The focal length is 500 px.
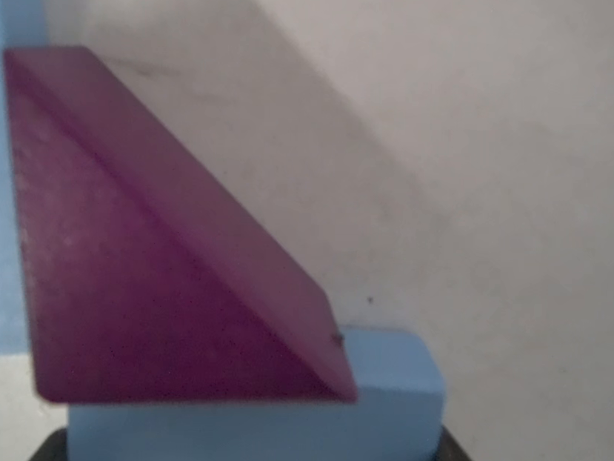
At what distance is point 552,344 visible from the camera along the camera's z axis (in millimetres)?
103

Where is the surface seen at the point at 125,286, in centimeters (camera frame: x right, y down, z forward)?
(-2.2, 0.6, 5.9)

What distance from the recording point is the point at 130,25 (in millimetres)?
75

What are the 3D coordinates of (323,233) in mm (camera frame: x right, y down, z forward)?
(2, 0, 90)

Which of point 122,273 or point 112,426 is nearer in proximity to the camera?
point 122,273

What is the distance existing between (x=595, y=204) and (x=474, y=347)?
0.032 m

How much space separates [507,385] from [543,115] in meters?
0.049

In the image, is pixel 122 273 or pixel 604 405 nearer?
pixel 122 273

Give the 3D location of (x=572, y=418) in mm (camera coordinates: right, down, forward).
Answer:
(51, 33, 109)

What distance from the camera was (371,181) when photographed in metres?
0.088

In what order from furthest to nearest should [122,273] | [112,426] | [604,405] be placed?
[604,405]
[112,426]
[122,273]

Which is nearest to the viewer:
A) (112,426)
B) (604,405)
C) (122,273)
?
(122,273)

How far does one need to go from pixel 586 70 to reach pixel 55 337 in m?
0.090

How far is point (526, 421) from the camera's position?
0.354ft

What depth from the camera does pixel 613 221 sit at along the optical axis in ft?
0.316

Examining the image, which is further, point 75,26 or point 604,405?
point 604,405

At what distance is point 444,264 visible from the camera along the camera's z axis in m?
0.095

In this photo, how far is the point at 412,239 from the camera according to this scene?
0.093m

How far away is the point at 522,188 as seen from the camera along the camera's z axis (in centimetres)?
9.2

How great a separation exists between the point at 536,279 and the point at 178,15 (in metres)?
0.077

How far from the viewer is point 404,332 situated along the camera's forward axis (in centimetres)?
9.8

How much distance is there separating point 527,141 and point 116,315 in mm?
72
